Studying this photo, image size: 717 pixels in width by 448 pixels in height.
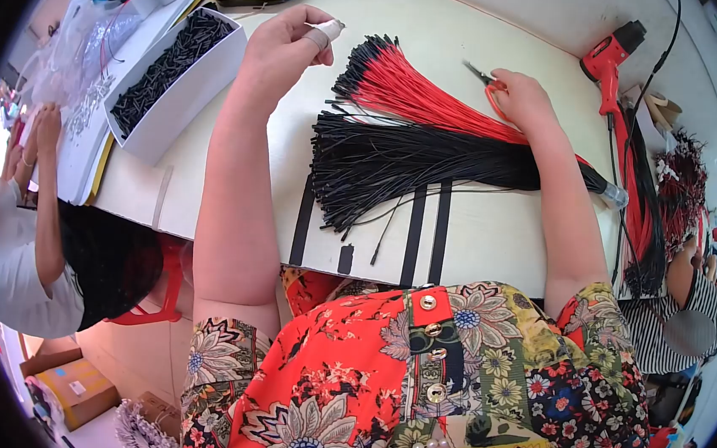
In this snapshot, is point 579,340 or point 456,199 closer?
point 579,340

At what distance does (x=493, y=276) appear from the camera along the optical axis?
298 millimetres

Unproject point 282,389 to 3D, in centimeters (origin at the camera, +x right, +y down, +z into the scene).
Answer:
(-6.2, 13.0, 16.8)

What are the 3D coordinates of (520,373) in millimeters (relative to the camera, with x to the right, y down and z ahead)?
(119, 114, 144)

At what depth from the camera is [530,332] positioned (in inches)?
6.68

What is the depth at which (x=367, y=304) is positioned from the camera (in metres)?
0.24

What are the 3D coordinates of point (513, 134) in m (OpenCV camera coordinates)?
(0.220, -0.128, 0.307)

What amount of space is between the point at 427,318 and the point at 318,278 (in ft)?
0.98

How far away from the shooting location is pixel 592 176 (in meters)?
0.29

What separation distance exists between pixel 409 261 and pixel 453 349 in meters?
0.14

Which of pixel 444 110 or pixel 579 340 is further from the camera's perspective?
pixel 444 110

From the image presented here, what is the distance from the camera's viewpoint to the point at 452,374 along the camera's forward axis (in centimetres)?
15.2

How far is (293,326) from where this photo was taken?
8.80 inches

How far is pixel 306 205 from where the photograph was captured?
0.30 m

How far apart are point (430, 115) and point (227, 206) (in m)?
0.26

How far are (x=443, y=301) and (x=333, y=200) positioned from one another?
15.5 centimetres

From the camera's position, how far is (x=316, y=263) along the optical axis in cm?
28.8

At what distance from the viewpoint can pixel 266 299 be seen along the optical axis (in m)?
0.27

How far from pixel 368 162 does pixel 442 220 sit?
112mm

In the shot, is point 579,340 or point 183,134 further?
point 183,134

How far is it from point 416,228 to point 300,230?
5.28 inches
